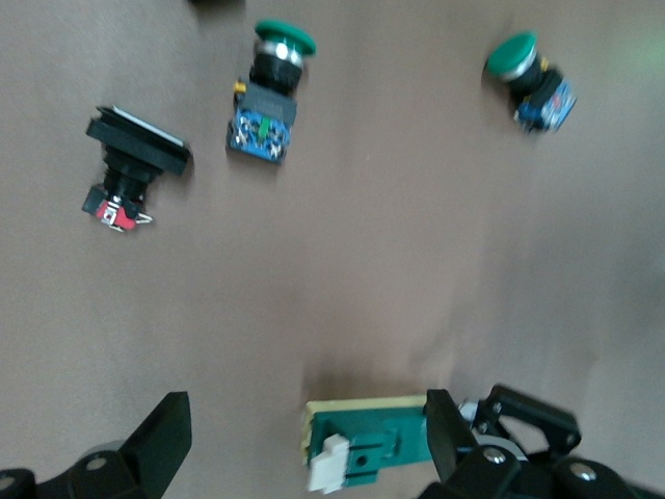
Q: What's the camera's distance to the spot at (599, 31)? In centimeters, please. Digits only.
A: 36.0
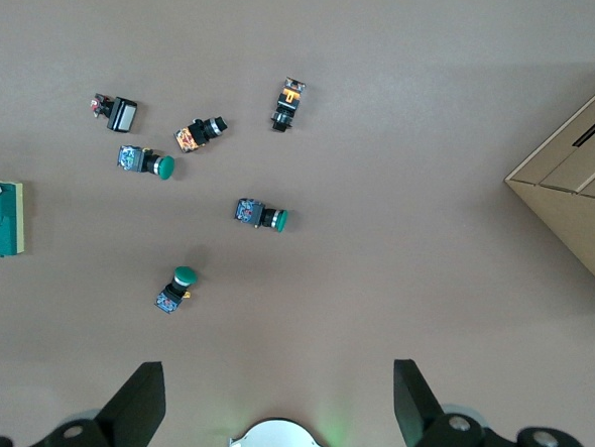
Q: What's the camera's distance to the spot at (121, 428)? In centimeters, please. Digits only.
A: 11.6
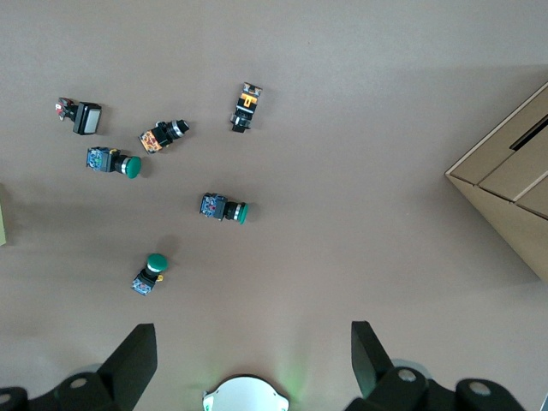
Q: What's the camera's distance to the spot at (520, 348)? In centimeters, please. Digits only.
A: 69.6
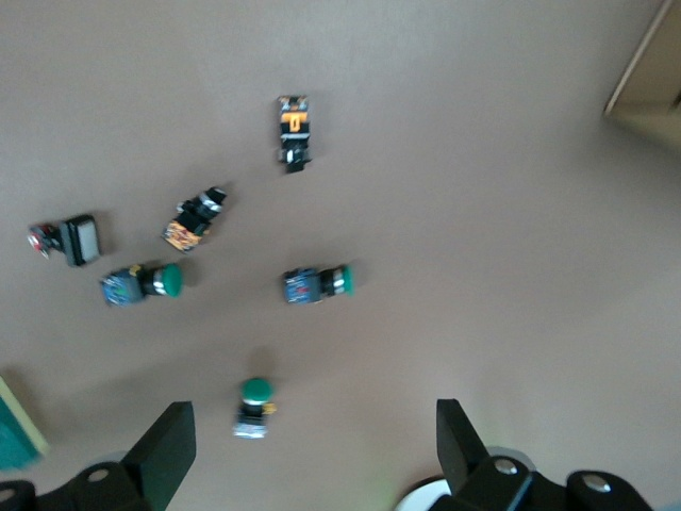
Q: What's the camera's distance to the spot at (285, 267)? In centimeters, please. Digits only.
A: 49.4
